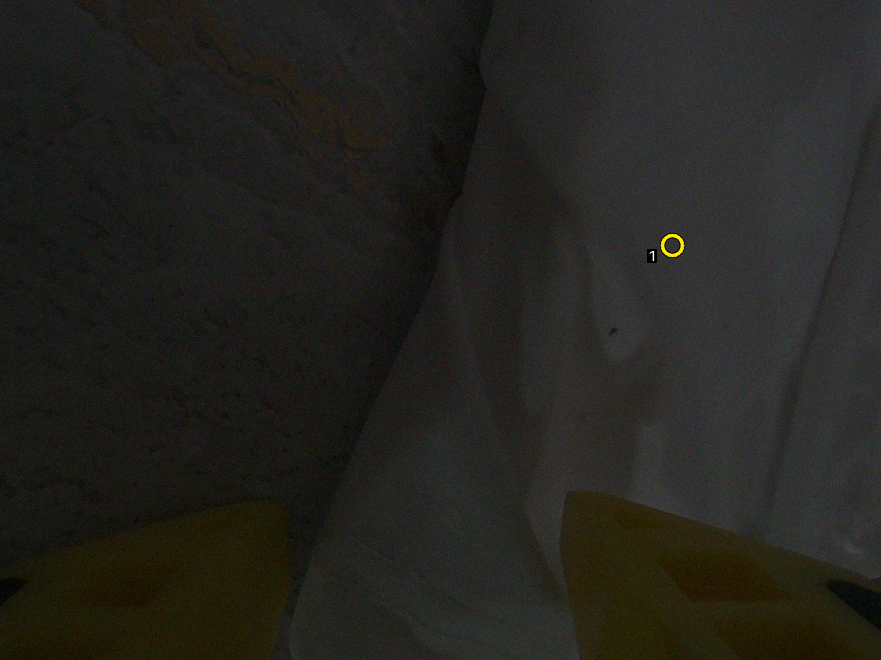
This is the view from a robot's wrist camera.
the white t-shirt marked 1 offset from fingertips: right: 0.052 m, up: 0.031 m, forward: 0.046 m
